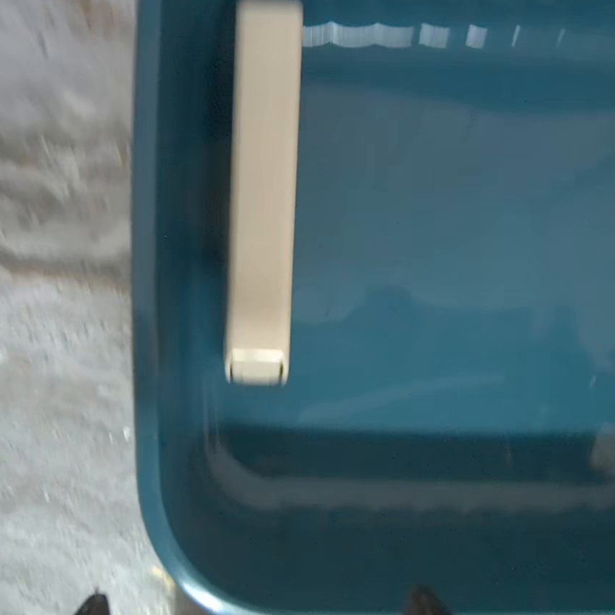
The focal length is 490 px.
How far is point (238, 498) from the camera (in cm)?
22.0
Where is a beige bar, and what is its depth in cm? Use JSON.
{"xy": [269, 17], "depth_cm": 19.1}
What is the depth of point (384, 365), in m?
0.227
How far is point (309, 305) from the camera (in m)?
0.226
